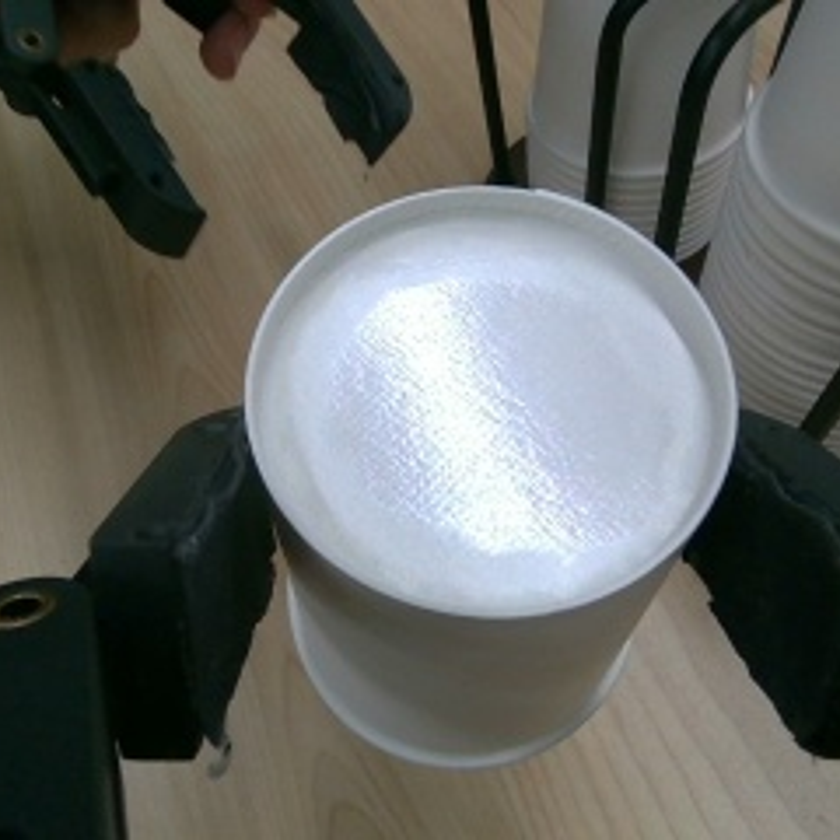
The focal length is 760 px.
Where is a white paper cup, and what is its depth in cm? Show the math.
Location: (488, 383)
Opposite edges: (280, 519), (734, 418)
Size in the image = sqrt((734 - 280)**2 + (519 - 418)**2) = 465 px
Real size ~ 5.0 cm
Depth = focal length * real size / size in the image = 760 * 5.0 / 465 = 8.2 cm
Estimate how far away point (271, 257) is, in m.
0.33
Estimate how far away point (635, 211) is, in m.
0.26
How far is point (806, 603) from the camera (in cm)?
7.5
